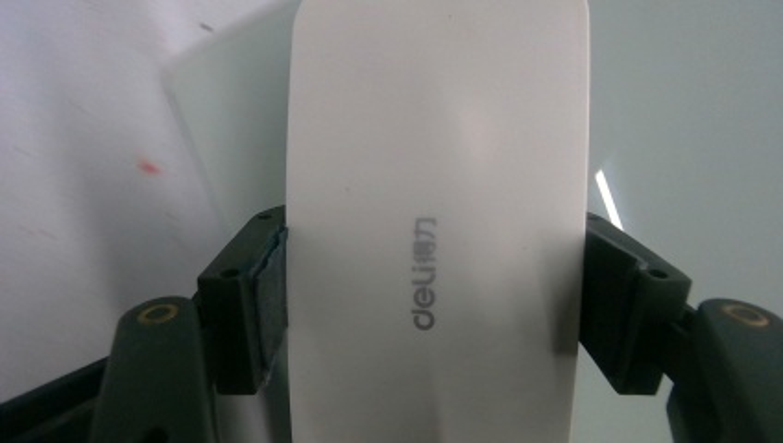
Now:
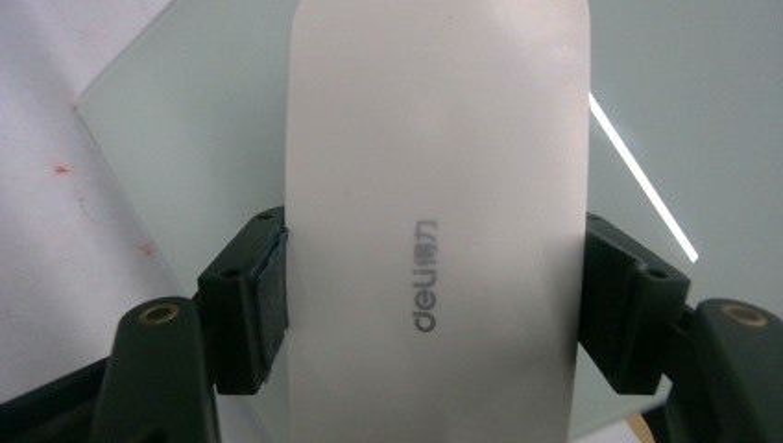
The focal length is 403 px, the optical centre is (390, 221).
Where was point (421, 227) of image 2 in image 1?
moved
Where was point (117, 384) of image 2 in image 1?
on the gripper
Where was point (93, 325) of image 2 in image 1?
hidden
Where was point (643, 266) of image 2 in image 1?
on the gripper
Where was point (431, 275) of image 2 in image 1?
moved
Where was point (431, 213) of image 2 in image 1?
moved
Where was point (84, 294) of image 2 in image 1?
hidden
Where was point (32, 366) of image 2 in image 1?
out of view
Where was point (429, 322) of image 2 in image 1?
moved
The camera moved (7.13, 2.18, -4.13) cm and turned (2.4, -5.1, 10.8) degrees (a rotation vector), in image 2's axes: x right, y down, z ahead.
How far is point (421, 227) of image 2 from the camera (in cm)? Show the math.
In image 1: it moved, so can't triangulate
Depth by eye ≈ 8.4 cm
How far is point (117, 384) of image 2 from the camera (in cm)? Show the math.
In image 1: it moves with the camera, so can't triangulate
Depth by eye ≈ 5.1 cm
